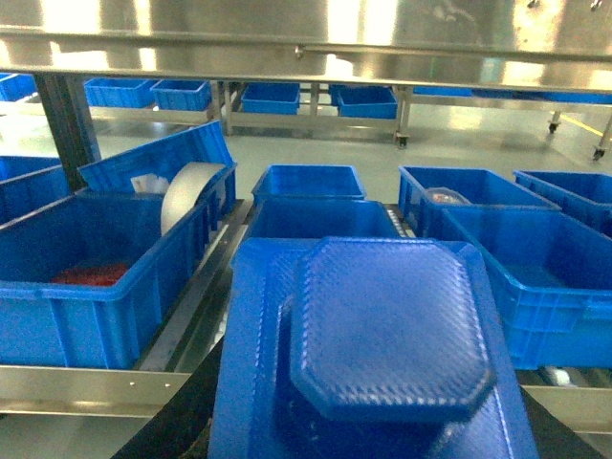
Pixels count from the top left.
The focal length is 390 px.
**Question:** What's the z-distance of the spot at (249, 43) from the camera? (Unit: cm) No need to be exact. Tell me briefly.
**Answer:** The spot at (249, 43) has a depth from the camera of 35 centimeters.

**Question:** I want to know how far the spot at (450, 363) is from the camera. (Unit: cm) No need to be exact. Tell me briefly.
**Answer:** The estimated depth of the spot at (450, 363) from the camera is 6 centimeters.

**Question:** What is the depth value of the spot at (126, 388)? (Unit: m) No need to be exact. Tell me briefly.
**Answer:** In this image, the depth of the spot at (126, 388) is roughly 0.61 meters.

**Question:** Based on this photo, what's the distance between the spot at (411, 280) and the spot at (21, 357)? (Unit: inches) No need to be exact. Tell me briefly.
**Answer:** The 3D distance between the spot at (411, 280) and the spot at (21, 357) comes to 29 inches.

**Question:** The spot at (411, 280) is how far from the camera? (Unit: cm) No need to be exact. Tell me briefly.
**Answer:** The distance from the camera to the spot at (411, 280) is 7 centimeters.

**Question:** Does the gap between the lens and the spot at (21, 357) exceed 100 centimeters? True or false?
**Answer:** False

